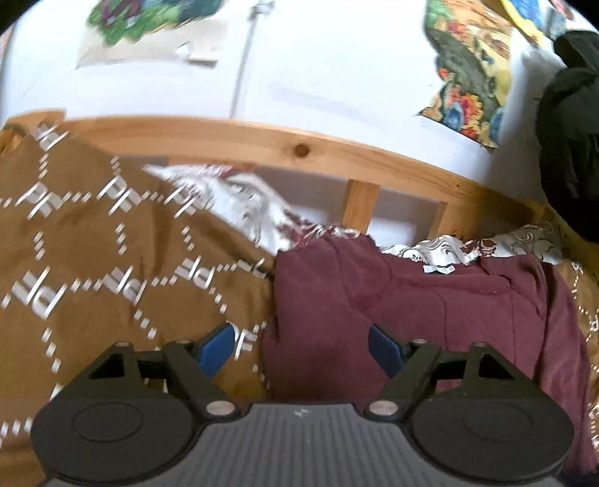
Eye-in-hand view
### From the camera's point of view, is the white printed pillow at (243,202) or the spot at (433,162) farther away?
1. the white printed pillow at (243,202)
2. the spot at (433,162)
2

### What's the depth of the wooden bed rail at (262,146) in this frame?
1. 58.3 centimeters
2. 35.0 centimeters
2

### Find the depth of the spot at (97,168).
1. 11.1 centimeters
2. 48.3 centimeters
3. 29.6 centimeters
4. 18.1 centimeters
4

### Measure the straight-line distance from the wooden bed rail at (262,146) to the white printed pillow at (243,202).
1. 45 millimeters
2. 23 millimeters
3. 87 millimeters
3

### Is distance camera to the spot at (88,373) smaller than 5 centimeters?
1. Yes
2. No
2

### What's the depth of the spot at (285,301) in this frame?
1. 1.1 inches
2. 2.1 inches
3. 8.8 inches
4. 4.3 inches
3

